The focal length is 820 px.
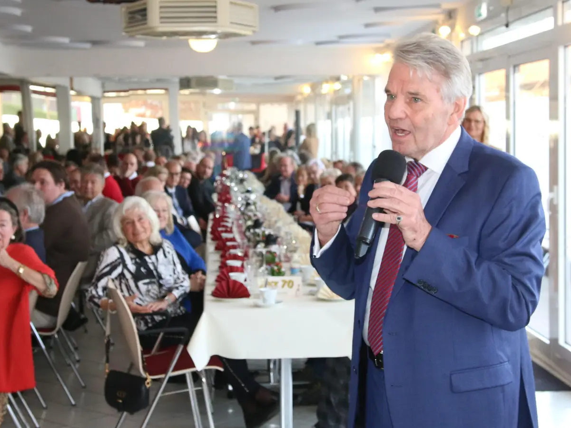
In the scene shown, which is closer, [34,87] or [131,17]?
[131,17]

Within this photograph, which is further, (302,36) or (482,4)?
(302,36)

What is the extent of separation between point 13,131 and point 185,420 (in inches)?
516

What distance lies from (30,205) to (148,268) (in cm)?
112

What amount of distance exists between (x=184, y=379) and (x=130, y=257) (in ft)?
4.00

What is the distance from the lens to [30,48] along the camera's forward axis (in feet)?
46.6

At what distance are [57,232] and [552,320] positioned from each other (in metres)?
3.88

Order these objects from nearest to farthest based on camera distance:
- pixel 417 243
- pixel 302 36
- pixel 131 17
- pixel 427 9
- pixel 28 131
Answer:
pixel 417 243
pixel 131 17
pixel 427 9
pixel 302 36
pixel 28 131

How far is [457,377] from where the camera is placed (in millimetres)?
1831

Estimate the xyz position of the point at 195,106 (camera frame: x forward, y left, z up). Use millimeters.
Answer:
(32245, 3530, 4243)

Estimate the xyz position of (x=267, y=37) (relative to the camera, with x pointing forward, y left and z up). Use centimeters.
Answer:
(1304, 29, 281)

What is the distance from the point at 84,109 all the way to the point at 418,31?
1212 cm

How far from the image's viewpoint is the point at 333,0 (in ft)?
31.3

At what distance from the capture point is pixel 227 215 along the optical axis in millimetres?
8048

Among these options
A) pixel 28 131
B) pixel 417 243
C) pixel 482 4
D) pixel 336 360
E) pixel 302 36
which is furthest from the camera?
pixel 28 131

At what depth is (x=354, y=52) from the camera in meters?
14.6

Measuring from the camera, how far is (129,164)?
10580 millimetres

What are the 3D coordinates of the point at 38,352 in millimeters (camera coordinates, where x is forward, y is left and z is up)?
(6795, 2059, -1154)

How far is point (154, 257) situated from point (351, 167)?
5388mm

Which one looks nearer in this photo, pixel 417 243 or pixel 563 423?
pixel 417 243

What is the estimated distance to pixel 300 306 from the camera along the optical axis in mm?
3938

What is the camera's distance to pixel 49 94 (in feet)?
57.5

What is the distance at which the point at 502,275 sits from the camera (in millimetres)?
1745
